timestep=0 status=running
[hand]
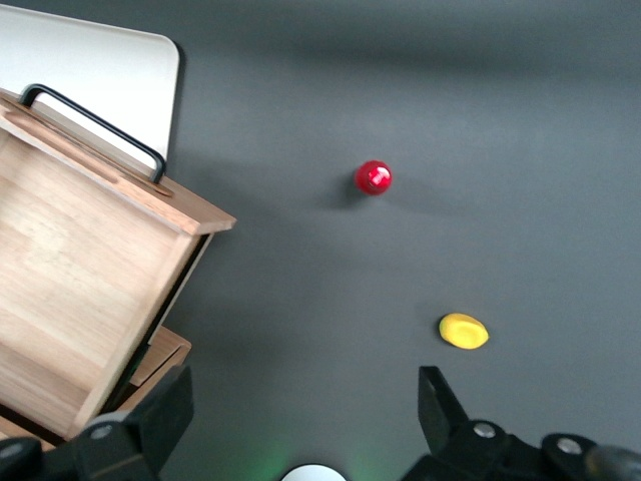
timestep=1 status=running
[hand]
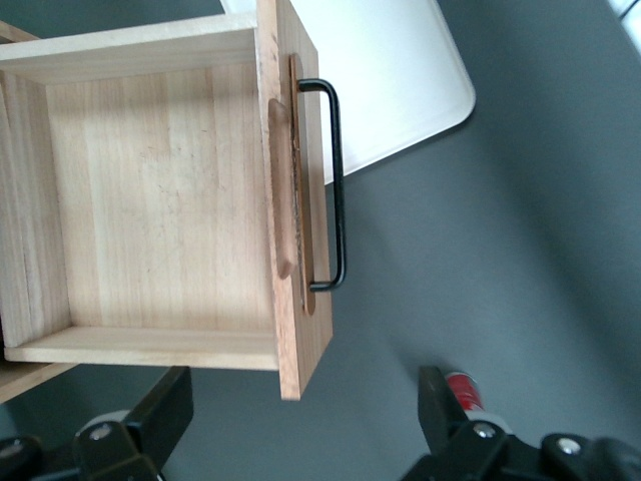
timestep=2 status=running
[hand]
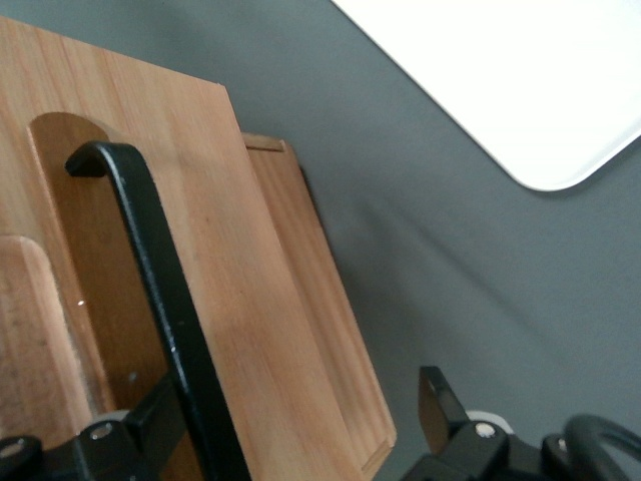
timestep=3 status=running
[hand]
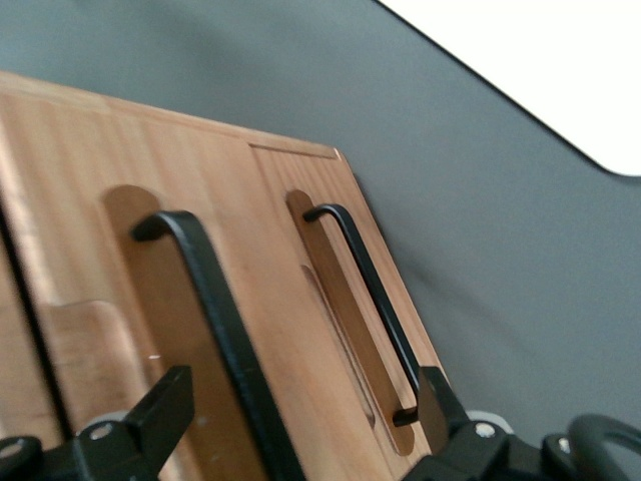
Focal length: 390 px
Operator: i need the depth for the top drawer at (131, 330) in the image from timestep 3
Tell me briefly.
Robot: Roughly 158 mm.
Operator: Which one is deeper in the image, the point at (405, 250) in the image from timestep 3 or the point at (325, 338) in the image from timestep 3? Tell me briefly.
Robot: Probably the point at (405, 250) in the image from timestep 3.
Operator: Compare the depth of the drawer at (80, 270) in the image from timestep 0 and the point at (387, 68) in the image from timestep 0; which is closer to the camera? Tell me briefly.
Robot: Pretty sure it's the drawer at (80, 270) in the image from timestep 0.
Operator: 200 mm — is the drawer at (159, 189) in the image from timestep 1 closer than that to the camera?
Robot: No
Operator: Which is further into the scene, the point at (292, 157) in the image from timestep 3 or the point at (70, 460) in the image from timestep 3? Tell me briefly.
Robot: The point at (292, 157) in the image from timestep 3, by depth.
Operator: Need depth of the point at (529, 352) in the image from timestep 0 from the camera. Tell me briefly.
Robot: Close to 711 mm.
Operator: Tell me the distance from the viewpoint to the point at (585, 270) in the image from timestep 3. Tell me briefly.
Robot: It's about 316 mm away.
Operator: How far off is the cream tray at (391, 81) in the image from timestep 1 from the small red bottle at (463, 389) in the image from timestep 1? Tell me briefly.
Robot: roughly 429 mm
